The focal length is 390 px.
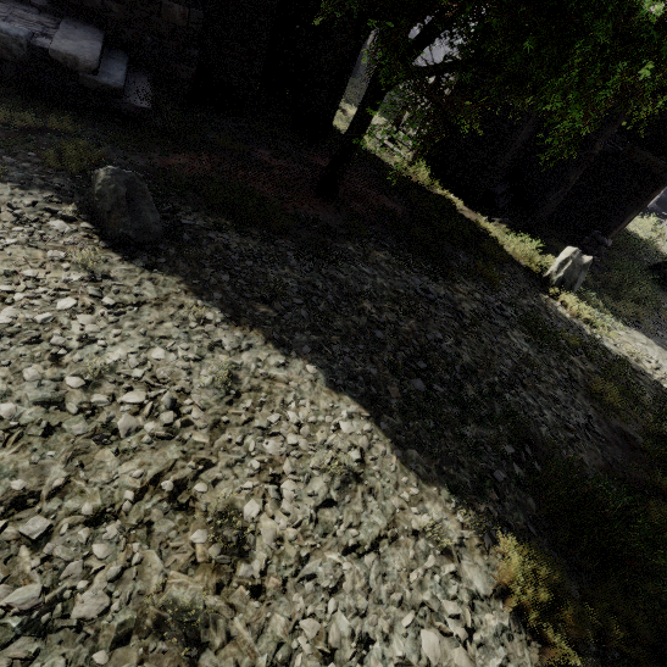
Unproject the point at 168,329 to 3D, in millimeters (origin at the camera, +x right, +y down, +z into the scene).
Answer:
(-2052, -58, 4772)

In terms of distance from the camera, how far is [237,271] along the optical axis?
6.18 meters

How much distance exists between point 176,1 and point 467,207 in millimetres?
10976

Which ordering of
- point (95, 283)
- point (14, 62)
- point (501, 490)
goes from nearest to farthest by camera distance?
point (95, 283) → point (501, 490) → point (14, 62)

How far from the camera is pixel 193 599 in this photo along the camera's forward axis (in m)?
3.04

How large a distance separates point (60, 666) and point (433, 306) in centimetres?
734

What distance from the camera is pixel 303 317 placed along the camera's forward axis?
20.0ft

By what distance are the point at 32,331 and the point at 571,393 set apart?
9068 mm

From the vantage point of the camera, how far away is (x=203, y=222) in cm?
680

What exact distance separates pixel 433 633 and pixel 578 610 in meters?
1.74

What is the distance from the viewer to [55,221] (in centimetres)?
525

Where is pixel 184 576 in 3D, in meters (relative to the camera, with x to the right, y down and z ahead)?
(-1.18, 1.90, 3.12)

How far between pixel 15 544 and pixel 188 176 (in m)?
6.83

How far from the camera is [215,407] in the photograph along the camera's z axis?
14.1ft

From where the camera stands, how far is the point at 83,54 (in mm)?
7595

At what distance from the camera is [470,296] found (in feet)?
30.5

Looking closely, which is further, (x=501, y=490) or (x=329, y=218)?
(x=329, y=218)

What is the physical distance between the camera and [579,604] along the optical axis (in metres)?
4.67

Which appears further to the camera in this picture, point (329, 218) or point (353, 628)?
point (329, 218)

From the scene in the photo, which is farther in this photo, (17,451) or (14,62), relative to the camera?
(14,62)

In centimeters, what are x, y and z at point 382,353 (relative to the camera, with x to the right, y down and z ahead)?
(77, 29, 633)

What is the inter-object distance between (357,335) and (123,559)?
4.25 m

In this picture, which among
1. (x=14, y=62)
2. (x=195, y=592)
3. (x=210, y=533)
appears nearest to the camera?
(x=195, y=592)
